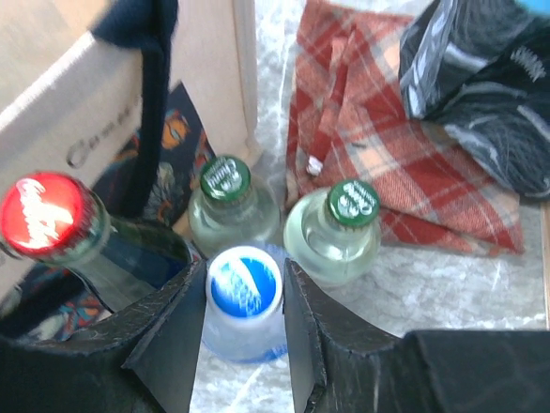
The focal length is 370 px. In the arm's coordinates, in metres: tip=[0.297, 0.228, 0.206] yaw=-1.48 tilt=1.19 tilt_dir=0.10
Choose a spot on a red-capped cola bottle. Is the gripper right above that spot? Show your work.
Red-capped cola bottle: at (54, 221)
Where the gripper would land: (243, 268)
Offset right in the image ~ -0.051 m
Offset up in the image ~ 0.005 m
Image right, in the arm's axes = (cos(yaw), sin(yaw)) = (cos(-1.48), sin(-1.48)) = (0.091, -0.996)
Image up, in the arm's axes = (-sin(yaw), cos(yaw)) = (0.996, 0.091)
Move = offset right * image right + offset up * image up = -0.051 * (0.091, -0.996) + 0.005 * (0.996, 0.091) = (0.000, 0.051) m
New position = tip + move = (0.297, 0.228) + (0.000, 0.051) = (0.297, 0.279) m
Distance to move = sqrt(0.000**2 + 0.051**2) = 0.051 m
Lined up (within 0.02 m)? 0.051 >= 0.02, so no
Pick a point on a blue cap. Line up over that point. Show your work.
Blue cap: at (244, 283)
Where the gripper would land: (243, 268)
Offset right in the image ~ 0.002 m
Offset up in the image ~ -0.008 m
Image right, in the arm's axes = (cos(yaw), sin(yaw)) = (cos(-1.48), sin(-1.48)) = (0.091, -0.996)
Image up, in the arm's axes = (-sin(yaw), cos(yaw)) = (0.996, 0.091)
Move = offset right * image right + offset up * image up = 0.002 * (0.091, -0.996) + (-0.008) * (0.996, 0.091) = (-0.008, -0.003) m
New position = tip + move = (0.297, 0.228) + (-0.008, -0.003) = (0.289, 0.225) m
Distance to move = sqrt((-0.008)**2 + (-0.003)**2) = 0.009 m
Already lined up (within 0.02 m)? 0.009 < 0.02, so yes
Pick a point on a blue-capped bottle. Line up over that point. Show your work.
Blue-capped bottle: at (244, 324)
Where the gripper would land: (243, 268)
Offset right in the image ~ 0.002 m
Offset up in the image ~ -0.022 m
Image right, in the arm's axes = (cos(yaw), sin(yaw)) = (cos(-1.48), sin(-1.48)) = (0.091, -0.996)
Image up, in the arm's axes = (-sin(yaw), cos(yaw)) = (0.996, 0.091)
Move = offset right * image right + offset up * image up = 0.002 * (0.091, -0.996) + (-0.022) * (0.996, 0.091) = (-0.022, -0.004) m
New position = tip + move = (0.297, 0.228) + (-0.022, -0.004) = (0.275, 0.224) m
Distance to move = sqrt((-0.022)**2 + (-0.004)**2) = 0.022 m
Already lined up (within 0.02 m)? 0.022 >= 0.02, so no
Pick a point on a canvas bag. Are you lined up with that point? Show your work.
Canvas bag: at (67, 126)
Where the gripper would land: (243, 268)
Offset right in the image ~ -0.067 m
Offset up in the image ~ 0.051 m
Image right, in the arm's axes = (cos(yaw), sin(yaw)) = (cos(-1.48), sin(-1.48)) = (0.091, -0.996)
Image up, in the arm's axes = (-sin(yaw), cos(yaw)) = (0.996, 0.091)
Move = offset right * image right + offset up * image up = -0.067 * (0.091, -0.996) + 0.051 * (0.996, 0.091) = (0.045, 0.071) m
New position = tip + move = (0.297, 0.228) + (0.045, 0.071) = (0.342, 0.299) m
Distance to move = sqrt(0.045**2 + 0.071**2) = 0.084 m
Lined up (within 0.02 m)? 0.084 >= 0.02, so no
